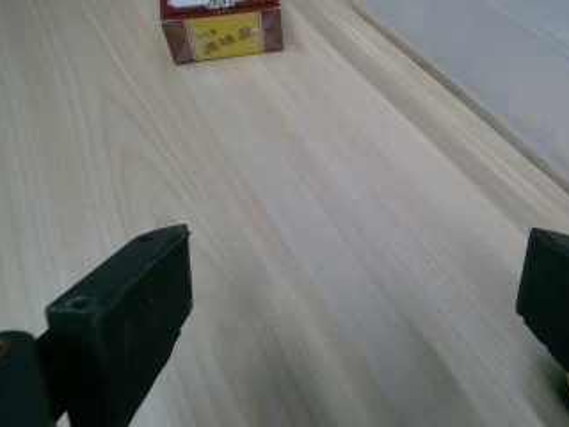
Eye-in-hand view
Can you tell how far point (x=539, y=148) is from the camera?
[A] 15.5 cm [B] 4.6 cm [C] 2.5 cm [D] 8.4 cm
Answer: [A]
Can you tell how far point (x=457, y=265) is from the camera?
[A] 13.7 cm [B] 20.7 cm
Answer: [A]
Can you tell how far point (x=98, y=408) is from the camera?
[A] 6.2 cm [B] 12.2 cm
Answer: [A]
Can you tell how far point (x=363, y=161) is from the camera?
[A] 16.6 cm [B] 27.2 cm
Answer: [A]
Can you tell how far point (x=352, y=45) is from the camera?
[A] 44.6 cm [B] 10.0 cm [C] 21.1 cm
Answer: [C]
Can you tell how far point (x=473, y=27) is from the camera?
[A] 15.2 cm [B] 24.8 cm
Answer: [A]
